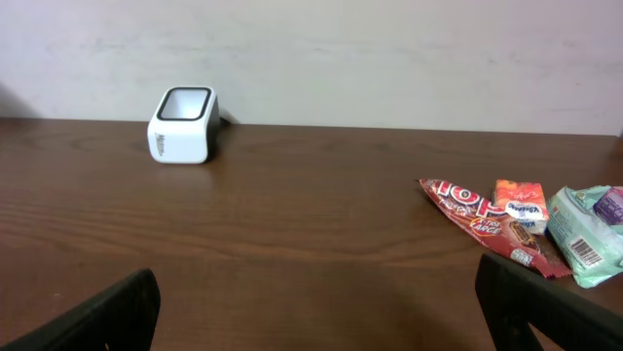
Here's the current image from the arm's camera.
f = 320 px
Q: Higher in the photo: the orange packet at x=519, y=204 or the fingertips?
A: The orange packet at x=519, y=204.
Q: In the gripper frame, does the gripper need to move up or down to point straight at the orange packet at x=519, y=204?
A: down
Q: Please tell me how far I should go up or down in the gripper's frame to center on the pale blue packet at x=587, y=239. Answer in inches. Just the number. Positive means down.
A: +4.3
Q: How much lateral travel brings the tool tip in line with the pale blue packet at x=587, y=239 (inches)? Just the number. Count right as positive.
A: +10.4
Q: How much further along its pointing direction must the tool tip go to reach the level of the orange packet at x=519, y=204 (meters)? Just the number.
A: 0.239
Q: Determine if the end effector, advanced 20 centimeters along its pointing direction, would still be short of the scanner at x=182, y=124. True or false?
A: True.
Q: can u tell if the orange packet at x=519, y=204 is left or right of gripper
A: right
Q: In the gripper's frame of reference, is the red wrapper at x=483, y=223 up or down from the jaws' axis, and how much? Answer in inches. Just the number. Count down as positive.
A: +4.8
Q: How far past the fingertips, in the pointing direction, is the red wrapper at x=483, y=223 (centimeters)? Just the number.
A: 22.1
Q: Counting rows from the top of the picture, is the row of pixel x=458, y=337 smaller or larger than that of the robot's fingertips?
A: Larger.
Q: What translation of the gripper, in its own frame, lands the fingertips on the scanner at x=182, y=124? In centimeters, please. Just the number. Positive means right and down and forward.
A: (-18.8, +5.4, +37.9)
